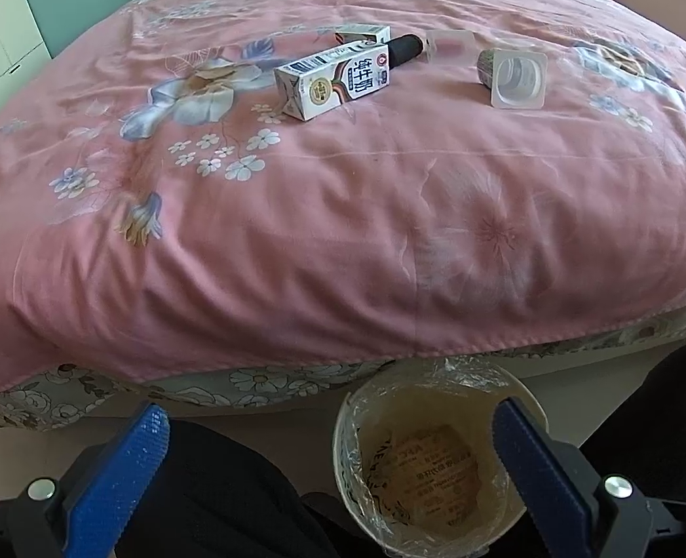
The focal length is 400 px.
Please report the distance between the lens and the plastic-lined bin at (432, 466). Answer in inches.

approx. 24 inches

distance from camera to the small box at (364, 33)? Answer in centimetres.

approx. 41 centimetres

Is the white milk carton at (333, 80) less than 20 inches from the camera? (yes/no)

yes

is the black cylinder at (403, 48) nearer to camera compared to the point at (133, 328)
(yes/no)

no

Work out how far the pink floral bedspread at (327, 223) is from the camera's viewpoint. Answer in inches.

approx. 11 inches

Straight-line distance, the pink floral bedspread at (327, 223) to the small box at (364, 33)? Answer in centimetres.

approx. 28 centimetres

